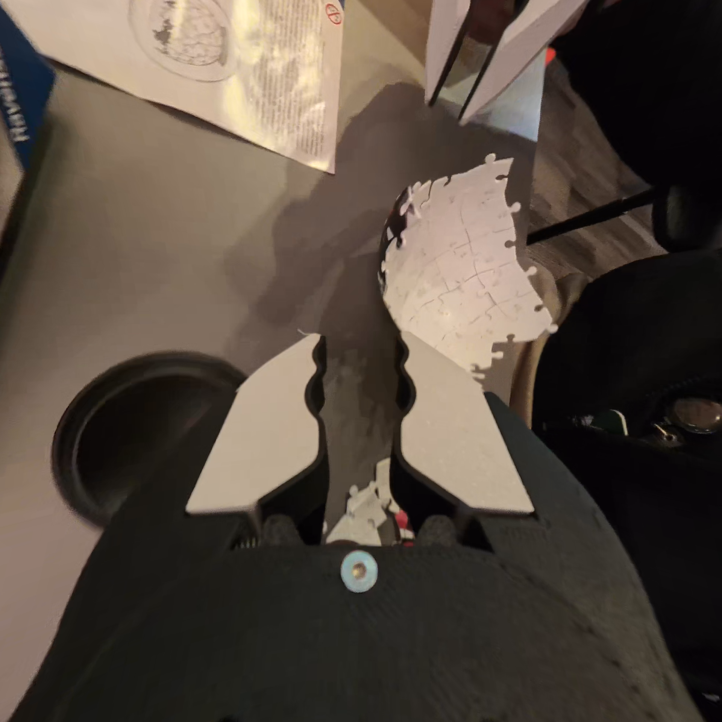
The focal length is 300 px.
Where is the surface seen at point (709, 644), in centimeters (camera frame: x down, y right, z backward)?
(18.7, 23.0, -20.0)

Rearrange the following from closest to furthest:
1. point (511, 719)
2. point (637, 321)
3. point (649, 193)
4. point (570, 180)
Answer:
point (511, 719), point (637, 321), point (649, 193), point (570, 180)

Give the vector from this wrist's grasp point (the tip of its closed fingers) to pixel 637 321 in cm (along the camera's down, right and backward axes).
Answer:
(-2.3, 23.5, -11.5)

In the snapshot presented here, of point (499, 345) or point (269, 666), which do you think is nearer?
point (269, 666)

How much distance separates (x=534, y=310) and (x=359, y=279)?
0.378ft

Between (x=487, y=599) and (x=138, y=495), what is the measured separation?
6.9cm

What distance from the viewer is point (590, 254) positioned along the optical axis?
66.61 inches

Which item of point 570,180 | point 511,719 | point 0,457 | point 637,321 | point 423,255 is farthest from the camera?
point 570,180

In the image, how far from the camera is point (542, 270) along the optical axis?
365mm

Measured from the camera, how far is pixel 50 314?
13.3 cm

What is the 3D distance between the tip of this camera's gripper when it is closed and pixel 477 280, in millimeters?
102

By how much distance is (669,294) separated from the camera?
0.249m

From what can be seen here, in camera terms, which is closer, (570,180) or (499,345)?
(499,345)

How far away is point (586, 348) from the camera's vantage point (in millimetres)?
286

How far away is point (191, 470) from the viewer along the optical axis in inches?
2.72

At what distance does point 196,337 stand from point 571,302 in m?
0.393

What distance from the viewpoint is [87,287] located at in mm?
139

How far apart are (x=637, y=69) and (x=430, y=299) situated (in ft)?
0.902

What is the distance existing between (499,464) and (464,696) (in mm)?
42

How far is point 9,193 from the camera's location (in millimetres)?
117

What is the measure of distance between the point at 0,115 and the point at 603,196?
2.511 meters

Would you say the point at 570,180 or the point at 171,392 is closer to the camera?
the point at 171,392

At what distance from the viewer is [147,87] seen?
15.3 centimetres

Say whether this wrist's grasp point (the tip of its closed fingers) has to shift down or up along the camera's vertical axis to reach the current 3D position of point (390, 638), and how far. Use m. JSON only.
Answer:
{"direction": "down", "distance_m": 0.049}

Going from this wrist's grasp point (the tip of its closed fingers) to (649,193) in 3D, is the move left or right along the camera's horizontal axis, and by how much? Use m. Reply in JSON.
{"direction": "right", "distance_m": 0.538}

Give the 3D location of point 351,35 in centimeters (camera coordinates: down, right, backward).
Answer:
(-22.7, -0.7, -21.1)

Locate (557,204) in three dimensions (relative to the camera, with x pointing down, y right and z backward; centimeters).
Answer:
(-82.0, 102.6, -158.5)
